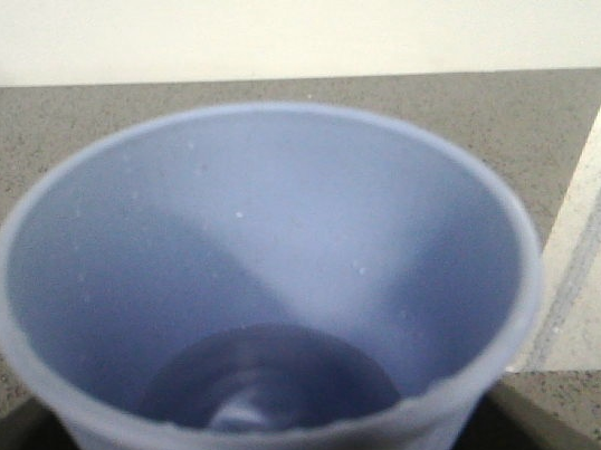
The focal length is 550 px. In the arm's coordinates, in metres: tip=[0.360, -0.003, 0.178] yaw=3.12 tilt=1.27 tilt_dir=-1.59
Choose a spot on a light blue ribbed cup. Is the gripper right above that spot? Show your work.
Light blue ribbed cup: at (340, 222)
Going straight down, the gripper lands at: (275, 448)
Gap right in the image ~ 0.017 m
Gap up in the image ~ 0.027 m
Image right, in the arm's axes = (cos(yaw), sin(yaw)) = (cos(3.12), sin(3.12)) = (-1.000, 0.022)
Image up, in the arm's axes = (-sin(yaw), cos(yaw)) = (-0.022, -1.000)
Move = gap right * image right + gap up * image up = 0.017 * (-1.000, 0.022) + 0.027 * (-0.022, -1.000) = (-0.018, -0.027) m
Target = tip + move = (0.360, -0.003) + (-0.018, -0.027) = (0.342, -0.030) m
Length of the move = sqrt((-0.018)**2 + (-0.027)**2) = 0.032 m
Lined up (within 0.02 m)? 0.032 >= 0.02, so no
